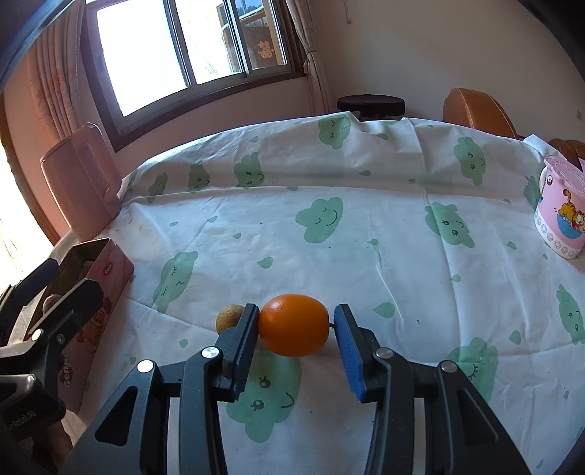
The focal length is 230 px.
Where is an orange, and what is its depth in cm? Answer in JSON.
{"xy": [293, 325], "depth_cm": 10.5}
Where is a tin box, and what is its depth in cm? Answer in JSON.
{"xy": [109, 262], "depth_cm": 18.2}
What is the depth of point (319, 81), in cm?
168.3
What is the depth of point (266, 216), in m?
0.232
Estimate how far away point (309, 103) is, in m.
1.893
